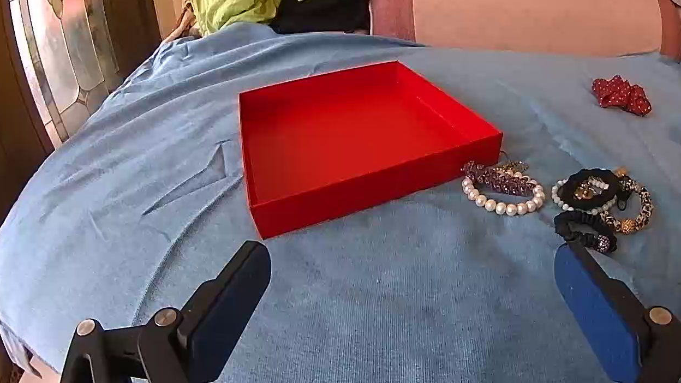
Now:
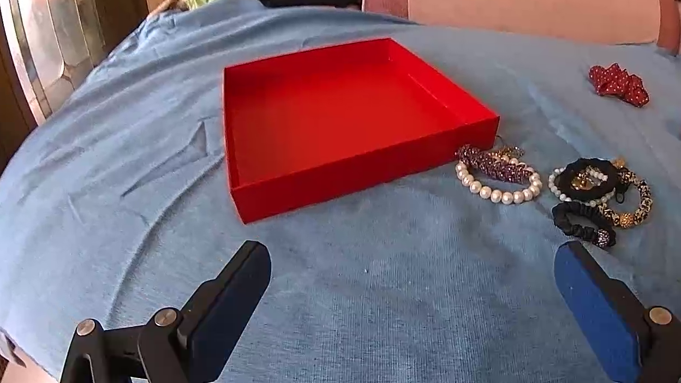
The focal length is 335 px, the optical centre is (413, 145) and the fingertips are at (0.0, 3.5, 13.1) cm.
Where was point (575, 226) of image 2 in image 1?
[576, 233]
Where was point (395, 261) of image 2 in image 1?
[404, 271]
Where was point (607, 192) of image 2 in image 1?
[608, 200]
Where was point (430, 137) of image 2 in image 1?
[437, 155]
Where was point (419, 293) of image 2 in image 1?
[427, 300]
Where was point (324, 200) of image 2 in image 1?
[338, 216]
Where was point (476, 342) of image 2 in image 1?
[481, 344]
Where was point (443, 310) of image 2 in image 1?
[449, 315]
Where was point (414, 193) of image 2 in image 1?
[423, 209]
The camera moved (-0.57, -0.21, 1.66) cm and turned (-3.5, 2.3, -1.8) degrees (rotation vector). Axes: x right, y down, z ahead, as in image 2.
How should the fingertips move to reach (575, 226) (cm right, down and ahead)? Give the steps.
Match in image 1: (576, 233)
Lens distortion: noticeable, but triangulation still works here
With the camera's turn undone = (576, 233) rotated by (3.5, -2.3, 1.8) degrees = (555, 215)
Shift in x = 555 - 575 = -20 px
Pixels from centre = 555 - 413 = 142 px
Depth = (focal length · move right - pixels from centre · move ahead) / shift = (335 · (-0.57) - 142 · 1.66) / (-20) = (-190.95 - 235.72) / (-20) = -426.67 / (-20) = 21.3 cm
Right of the camera ≈ 11.5 cm
Down from the camera ≈ 5.8 cm
From the fingertips = (right, down, depth) - fingertips = (11.5, 5.8, 21.3) - (0.0, 3.5, 13.1) = (11.5, 2.3, 8.2) cm
Between the fingers? no
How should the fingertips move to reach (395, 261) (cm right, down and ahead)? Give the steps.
Match in image 1: (404, 271)
Lens distortion: too large to triangulate
Depth by eye ≈ 21.0 cm
Right of the camera ≈ -1.2 cm
Down from the camera ≈ 7.5 cm
From the fingertips = (right, down, depth) - fingertips = (-1.2, 7.5, 21.0) - (0.0, 3.5, 13.1) = (-1.2, 4.0, 7.9) cm
Between the fingers? no
